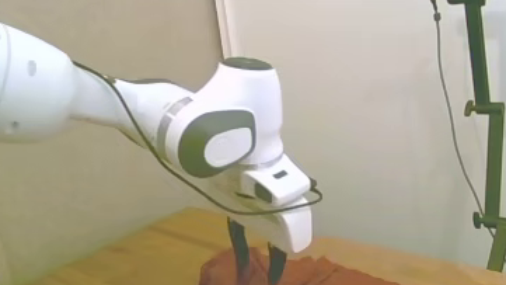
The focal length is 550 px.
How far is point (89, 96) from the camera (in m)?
0.646
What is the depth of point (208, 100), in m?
0.658
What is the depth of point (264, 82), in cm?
68.9
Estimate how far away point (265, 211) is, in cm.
76.3
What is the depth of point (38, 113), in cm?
49.1
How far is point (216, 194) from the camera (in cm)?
84.4
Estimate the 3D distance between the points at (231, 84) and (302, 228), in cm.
21.4
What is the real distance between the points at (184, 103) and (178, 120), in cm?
2.8
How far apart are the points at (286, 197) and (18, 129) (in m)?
0.340
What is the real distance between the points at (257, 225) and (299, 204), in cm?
8.6
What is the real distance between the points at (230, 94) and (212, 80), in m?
0.031
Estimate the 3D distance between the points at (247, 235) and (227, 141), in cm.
25.5
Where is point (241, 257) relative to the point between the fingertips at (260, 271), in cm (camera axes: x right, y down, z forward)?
-2.9, -2.0, 1.2
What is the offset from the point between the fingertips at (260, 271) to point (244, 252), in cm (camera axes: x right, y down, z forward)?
-2.5, -2.8, 1.2
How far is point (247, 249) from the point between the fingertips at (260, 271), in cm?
4.1
